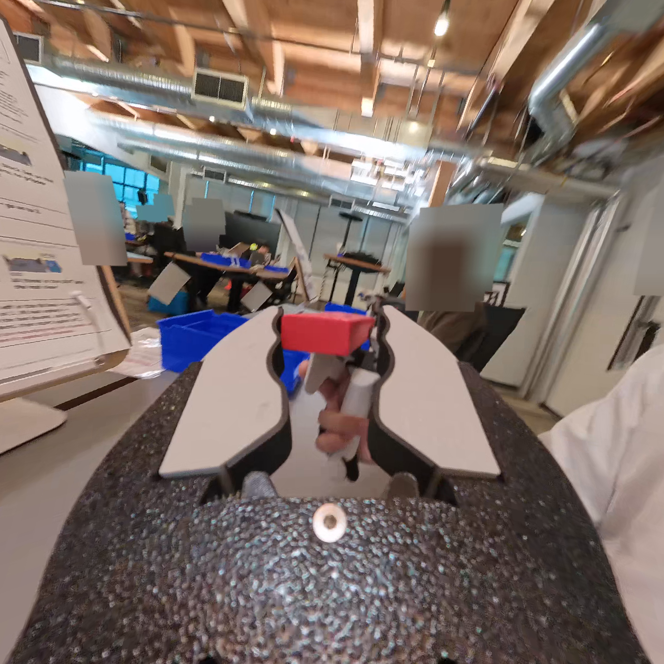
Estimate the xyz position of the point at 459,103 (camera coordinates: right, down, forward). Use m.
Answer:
(1.635, -2.936, 3.575)

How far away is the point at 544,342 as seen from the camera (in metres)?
3.53

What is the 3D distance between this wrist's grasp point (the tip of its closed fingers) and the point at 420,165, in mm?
4675

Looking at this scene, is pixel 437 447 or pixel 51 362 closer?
pixel 437 447

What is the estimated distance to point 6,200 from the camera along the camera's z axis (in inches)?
11.86

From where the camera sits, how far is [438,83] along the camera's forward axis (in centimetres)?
335.3

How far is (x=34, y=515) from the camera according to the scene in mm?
254

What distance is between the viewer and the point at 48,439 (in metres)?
0.34

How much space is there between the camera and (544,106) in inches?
88.70

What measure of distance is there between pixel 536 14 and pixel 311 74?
2.62m

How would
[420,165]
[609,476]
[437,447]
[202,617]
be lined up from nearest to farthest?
[202,617], [437,447], [609,476], [420,165]

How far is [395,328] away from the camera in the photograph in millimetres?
108

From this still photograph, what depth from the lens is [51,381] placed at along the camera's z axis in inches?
11.64

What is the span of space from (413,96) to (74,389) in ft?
15.29

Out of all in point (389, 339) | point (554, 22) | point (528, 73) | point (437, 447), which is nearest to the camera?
point (437, 447)

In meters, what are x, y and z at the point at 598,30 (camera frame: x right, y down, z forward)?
(1.560, -1.764, 1.629)

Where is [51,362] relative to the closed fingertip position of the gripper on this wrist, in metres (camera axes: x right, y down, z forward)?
(-0.302, 0.043, 0.157)

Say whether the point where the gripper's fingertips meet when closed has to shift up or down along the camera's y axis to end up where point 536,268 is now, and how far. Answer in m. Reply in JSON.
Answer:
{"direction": "up", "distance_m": 0.821}

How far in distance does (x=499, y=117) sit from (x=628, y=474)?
4.67 meters

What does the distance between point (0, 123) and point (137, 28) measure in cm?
541.9

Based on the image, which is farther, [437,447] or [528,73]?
[528,73]

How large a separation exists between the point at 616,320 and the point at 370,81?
3645mm

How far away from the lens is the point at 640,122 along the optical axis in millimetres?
2619

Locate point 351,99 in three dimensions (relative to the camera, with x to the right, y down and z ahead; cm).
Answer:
(26.7, -311.9, 374.1)

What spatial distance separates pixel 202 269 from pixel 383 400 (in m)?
3.87

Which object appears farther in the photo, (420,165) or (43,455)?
(420,165)

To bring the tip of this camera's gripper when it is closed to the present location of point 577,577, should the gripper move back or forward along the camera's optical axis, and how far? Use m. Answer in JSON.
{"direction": "back", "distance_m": 0.097}
